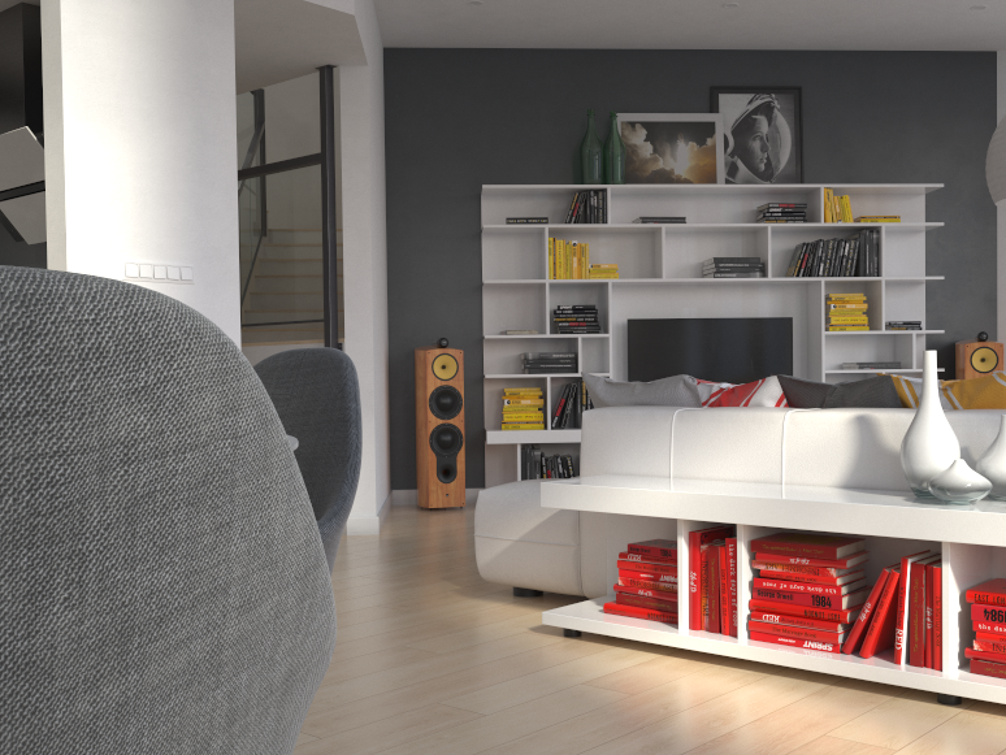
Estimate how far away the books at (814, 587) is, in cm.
328.9
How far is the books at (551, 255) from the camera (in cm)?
746.4
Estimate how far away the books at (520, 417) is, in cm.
750.7
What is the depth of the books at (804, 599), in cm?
330.1
